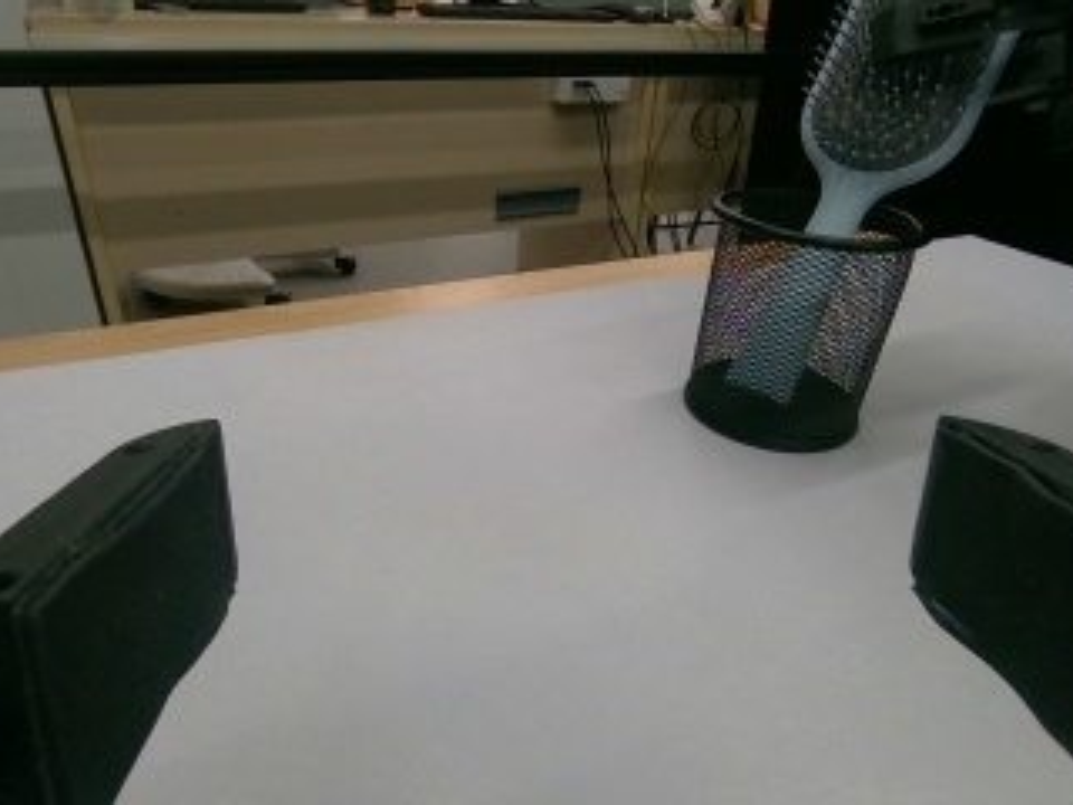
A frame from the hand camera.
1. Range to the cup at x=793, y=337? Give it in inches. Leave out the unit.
12.1
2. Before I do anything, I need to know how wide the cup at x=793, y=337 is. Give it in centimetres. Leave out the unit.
7.6
